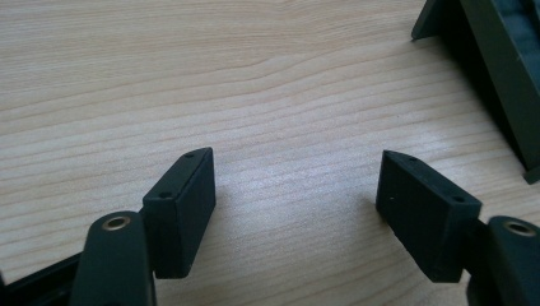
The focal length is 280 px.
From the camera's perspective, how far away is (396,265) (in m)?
0.100

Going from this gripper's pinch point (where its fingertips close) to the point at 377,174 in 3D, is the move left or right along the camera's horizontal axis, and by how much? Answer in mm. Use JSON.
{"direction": "right", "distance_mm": 36}

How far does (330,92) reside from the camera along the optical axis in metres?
0.138

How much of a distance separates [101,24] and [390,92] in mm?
167

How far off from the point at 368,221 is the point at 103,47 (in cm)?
16.1

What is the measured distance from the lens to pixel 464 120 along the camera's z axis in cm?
13.1

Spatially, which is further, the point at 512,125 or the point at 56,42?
the point at 56,42

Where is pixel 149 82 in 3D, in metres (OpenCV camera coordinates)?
(-0.061, -0.036, 0.139)

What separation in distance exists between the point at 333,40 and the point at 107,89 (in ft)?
0.403

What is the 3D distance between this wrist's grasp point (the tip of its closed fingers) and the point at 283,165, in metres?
0.007

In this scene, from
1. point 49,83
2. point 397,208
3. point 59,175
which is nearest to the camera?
point 397,208

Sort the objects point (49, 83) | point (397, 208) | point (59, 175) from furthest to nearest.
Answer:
point (49, 83), point (59, 175), point (397, 208)

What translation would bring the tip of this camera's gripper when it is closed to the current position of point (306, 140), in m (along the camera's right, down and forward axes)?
(0.007, -0.013, 0.011)

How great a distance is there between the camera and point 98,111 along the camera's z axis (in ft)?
0.428

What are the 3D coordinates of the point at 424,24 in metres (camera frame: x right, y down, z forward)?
(0.083, -0.069, 0.148)

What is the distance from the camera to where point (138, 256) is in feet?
0.174

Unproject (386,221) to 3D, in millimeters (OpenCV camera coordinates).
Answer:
(42, 25, 101)

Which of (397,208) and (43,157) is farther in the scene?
(43,157)

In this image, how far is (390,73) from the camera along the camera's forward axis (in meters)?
0.145

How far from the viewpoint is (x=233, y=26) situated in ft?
0.529

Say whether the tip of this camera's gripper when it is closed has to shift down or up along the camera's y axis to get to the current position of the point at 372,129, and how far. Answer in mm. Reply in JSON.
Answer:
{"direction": "up", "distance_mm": 18}

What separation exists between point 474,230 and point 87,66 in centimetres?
17.5

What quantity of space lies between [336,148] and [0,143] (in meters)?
0.148

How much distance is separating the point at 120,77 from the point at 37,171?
2.26 inches

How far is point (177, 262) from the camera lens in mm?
68

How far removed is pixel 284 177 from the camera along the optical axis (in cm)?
11.6
